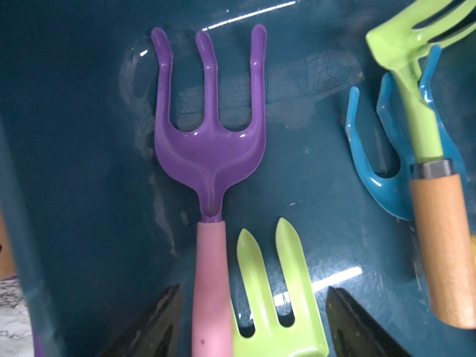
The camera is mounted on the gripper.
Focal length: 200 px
<question>Which half of the frame is the worse place to drop a tool that must not touch the green hoe at (x=422, y=124), right or left?</question>
<answer>right</answer>
<question>Suppose a detector swapped the horizontal pixel positions of the blue rake at (x=388, y=193) and the green fork at (x=281, y=341), with x growing rightward. Would the x-value it gives the green fork at (x=281, y=341) be too large or too small?</question>
<answer>too large</answer>
<question>Which one, the green fork at (x=281, y=341) or the blue rake at (x=388, y=193), is not the rightmost of the two?</question>
<answer>the green fork</answer>
<question>Reading the scene left to right like a line of text, which comes first, the purple hand rake at (x=210, y=124) or the green hoe at (x=422, y=124)?</question>
<answer>the purple hand rake</answer>
